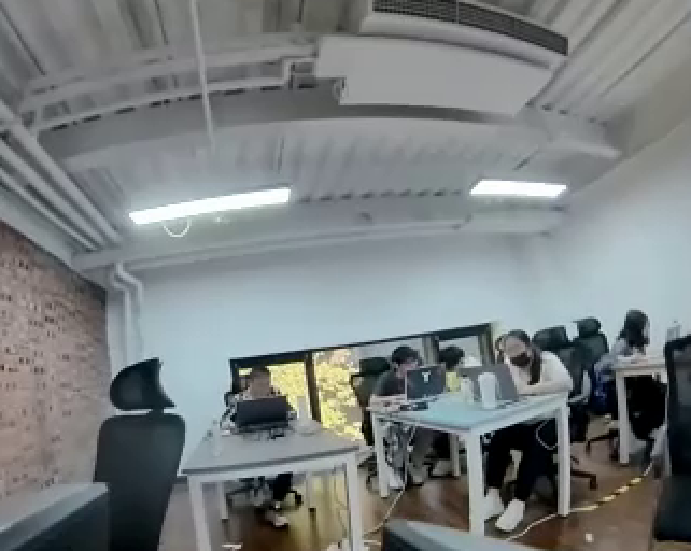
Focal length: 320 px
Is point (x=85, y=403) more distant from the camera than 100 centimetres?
Yep

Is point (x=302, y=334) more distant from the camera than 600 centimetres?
Nope

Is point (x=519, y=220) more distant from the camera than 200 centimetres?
Yep

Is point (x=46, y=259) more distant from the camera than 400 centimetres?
Nope

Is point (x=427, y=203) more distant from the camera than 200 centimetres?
Yep

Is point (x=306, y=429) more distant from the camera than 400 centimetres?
Nope

